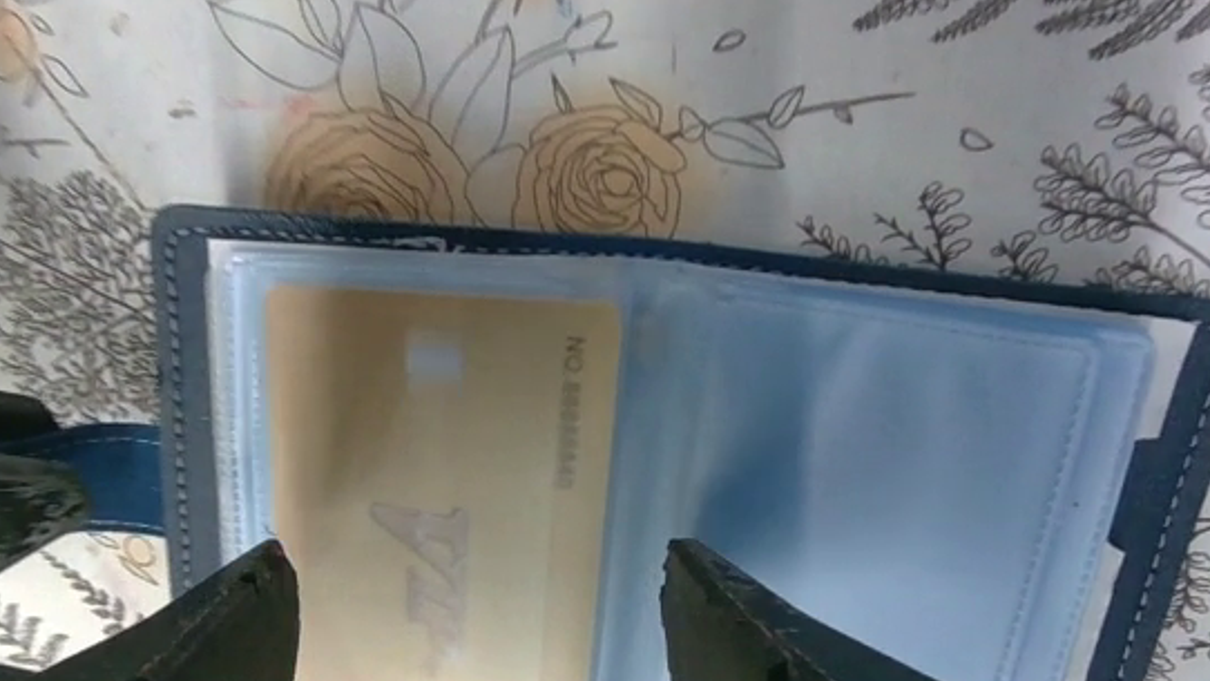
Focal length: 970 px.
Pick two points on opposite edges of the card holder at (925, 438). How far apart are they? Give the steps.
Real size ≈ 15.3 cm
Edges: (171, 478), (1168, 585)
Size in pixels = √((1168 - 171)² + (585 - 478)²) = 1003 px
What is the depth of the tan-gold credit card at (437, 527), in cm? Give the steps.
Real size ≈ 5.3 cm
Edges: (274, 519), (602, 537)
Size in pixels = √((602 - 274)² + (537 - 519)²) = 328 px
Distance from the camera = focal length · real size / size in pixels = 970 · 5.3 / 328 = 15.7 cm
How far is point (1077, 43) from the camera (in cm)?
12.2
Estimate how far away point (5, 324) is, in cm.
19.9
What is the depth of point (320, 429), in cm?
15.3
